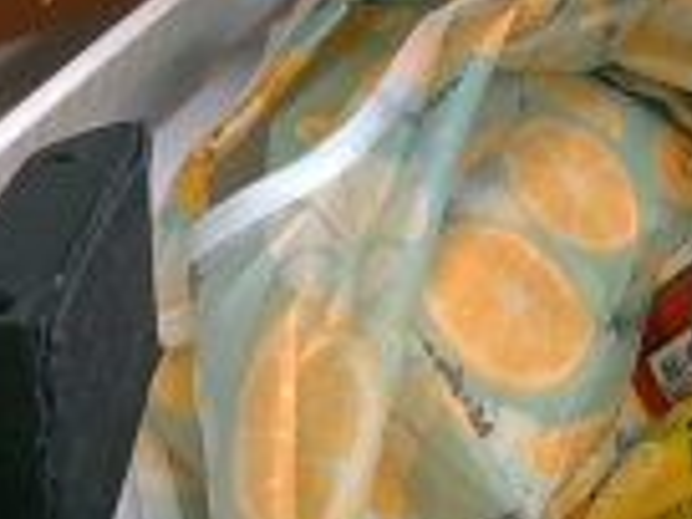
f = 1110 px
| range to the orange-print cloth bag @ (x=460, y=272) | 11.4in. |
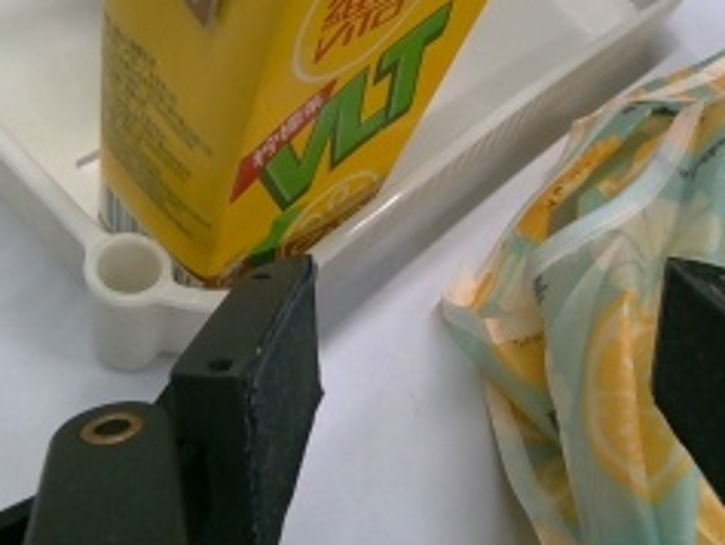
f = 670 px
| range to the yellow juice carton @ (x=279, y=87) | 4.4in. |
